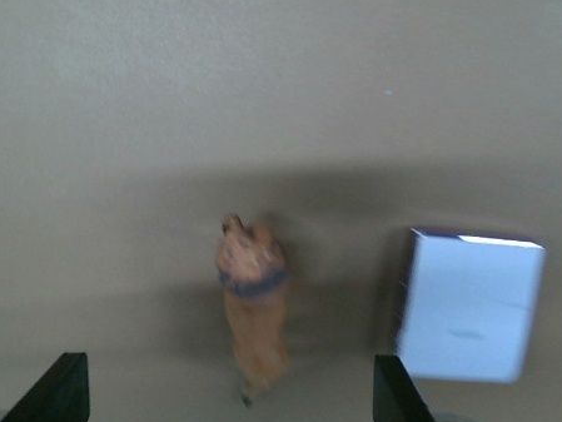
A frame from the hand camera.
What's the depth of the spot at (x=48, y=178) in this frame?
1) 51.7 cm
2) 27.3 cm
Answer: 2
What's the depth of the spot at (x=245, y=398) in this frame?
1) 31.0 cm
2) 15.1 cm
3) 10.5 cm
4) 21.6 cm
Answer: 1
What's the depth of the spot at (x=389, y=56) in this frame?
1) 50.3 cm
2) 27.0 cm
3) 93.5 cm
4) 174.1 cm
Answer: 2
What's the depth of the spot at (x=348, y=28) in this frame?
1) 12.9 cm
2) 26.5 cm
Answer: 2
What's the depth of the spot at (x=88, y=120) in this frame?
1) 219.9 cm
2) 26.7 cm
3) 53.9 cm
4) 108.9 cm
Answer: 2
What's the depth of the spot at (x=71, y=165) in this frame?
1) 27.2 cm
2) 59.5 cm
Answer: 1
